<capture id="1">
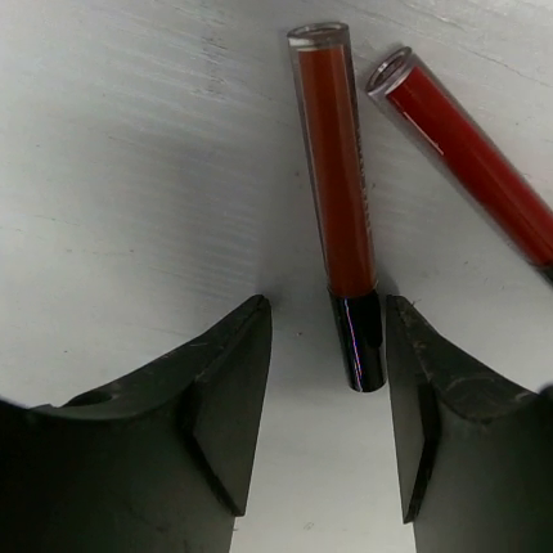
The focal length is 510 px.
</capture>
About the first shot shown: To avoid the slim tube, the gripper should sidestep left.
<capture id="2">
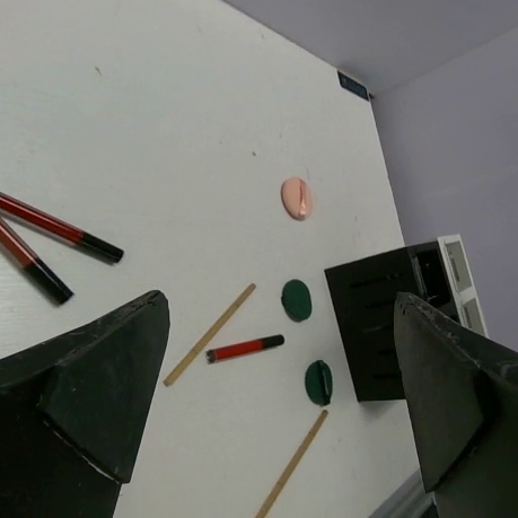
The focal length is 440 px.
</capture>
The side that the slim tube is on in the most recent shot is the left.
